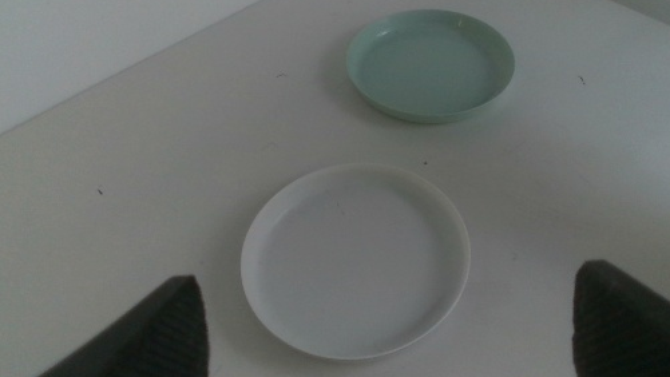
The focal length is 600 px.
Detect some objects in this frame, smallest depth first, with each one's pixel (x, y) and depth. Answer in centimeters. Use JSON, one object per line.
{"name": "white plate", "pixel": [348, 261], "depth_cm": 51.6}
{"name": "green plate", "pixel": [431, 66], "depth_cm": 71.1}

